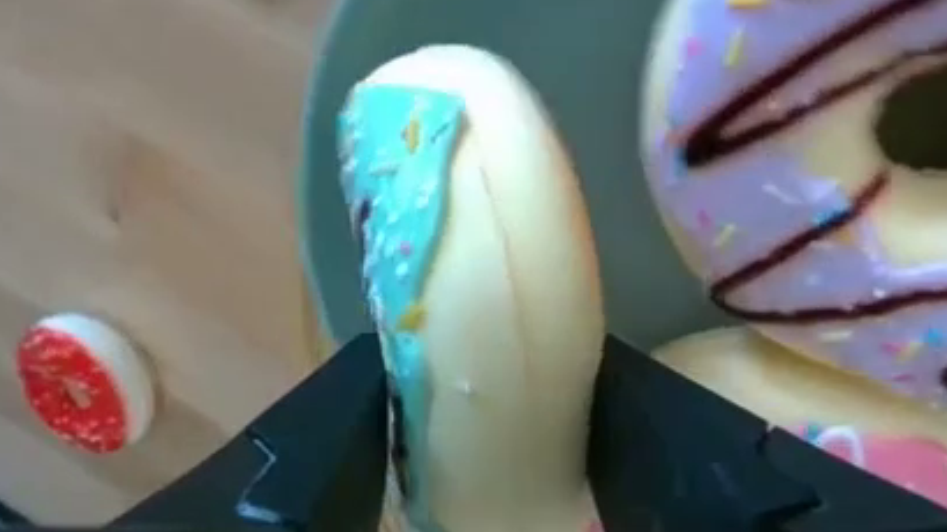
Moving straight along its axis, the tool tip reaches the level of the white-purple donut @ 941,109 after 11 millimeters.
Measured from the fingertips in the gripper frame, the teal-iced donut @ 464,274 lies 6 millimeters left, 22 millimeters up and 14 millimeters back.
In the left-right direction, the plain underside is displaced from the claw by 5 millimeters right.
Relative to my fingers, the white-purple donut @ 941,109 is on my right.
